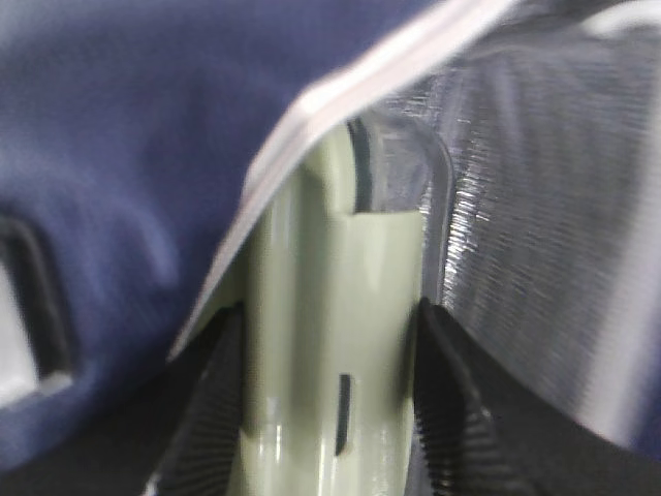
<question>In the actual world, point (378, 437) is how far from the sage-green lunch box at (332, 309) in centimetres? Roughly is fine. Use a full sentence.</question>
<answer>distance from point (378, 437) to the sage-green lunch box at (332, 309) is roughly 3 centimetres</answer>
<question>what is distance of the sage-green lunch box at (332, 309) to the camera
[centimetres] Roughly is fine. Use a full sentence.</question>
<answer>Relative to the camera, the sage-green lunch box at (332, 309) sits at a depth of 10 centimetres.</answer>
<question>Depth to point (363, 251), please. [centimetres] Roughly is fine. Use a full sentence.</question>
<answer>From the viewpoint of this photo, point (363, 251) is 9 centimetres away.</answer>
<question>i need the depth for point (527, 447)
[centimetres] Roughly is fine. Use a full sentence.</question>
<answer>The estimated depth of point (527, 447) from the camera is 7 centimetres.</answer>
<question>Point (321, 429) — depth in centimetres? Roughly is fine. Use a full sentence.</question>
<answer>Point (321, 429) lies at roughly 10 centimetres from the camera.</answer>
<question>what is distance of point (546, 440) to the camera
[centimetres] Roughly is fine. Use a full sentence.</question>
<answer>The camera is separated from point (546, 440) by 7 centimetres.</answer>
<question>How far from the camera would you say point (289, 296) is in centimetres? Roughly is fine. Use a full sentence.</question>
<answer>Point (289, 296) sits 10 centimetres from the camera.</answer>
